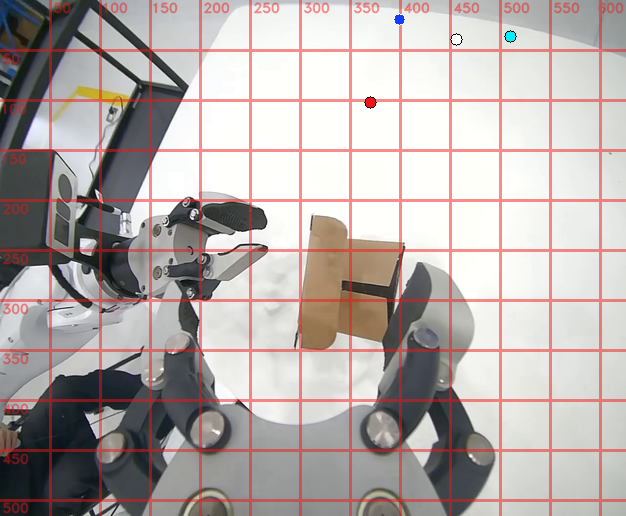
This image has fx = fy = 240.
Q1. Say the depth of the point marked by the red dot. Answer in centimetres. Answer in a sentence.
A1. Seen from the camera, the point marked by the red dot lies at a depth of 31.6 cm.

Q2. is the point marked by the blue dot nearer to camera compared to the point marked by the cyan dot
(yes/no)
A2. No

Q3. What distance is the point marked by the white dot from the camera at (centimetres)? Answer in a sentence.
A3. Along the camera's viewing axis, the point marked by the white dot is 27.9 cm out.

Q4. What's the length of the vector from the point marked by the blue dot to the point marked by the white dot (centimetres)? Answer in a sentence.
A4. The distance from the point marked by the blue dot to the point marked by the white dot is 9.3 cm.

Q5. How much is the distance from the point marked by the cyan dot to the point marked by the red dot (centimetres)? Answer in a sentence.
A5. Between the point marked by the cyan dot and the point marked by the red dot, the distance is 19.1 cm.

